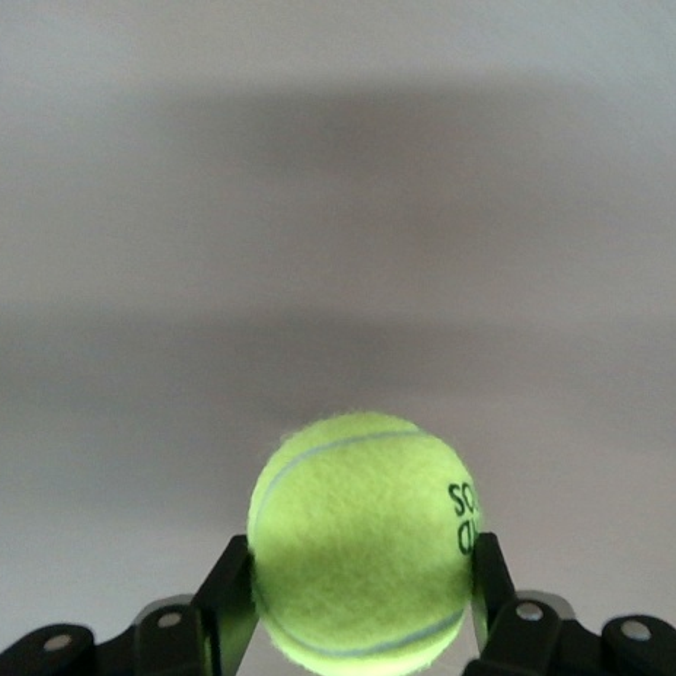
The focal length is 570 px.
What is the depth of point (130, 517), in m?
0.34
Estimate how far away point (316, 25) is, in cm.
21.0
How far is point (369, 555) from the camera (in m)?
0.12
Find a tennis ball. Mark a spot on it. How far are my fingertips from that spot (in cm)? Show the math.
Where the fingertips would meet: at (364, 557), depth ≈ 16.4 cm
Tennis ball: at (363, 510), depth ≈ 12.4 cm
Ahead = object depth - fingertip depth = 12.4 - 16.4 = -4.0 cm
Right of the fingertips ≈ 0.2 cm
Down from the fingertips ≈ -2.5 cm
Distance = sqrt(ahead^2 + right^2 + down^2) = sqrt((-4.0)^2 + 0.2^2 + (-2.5)^2) = 4.7 cm
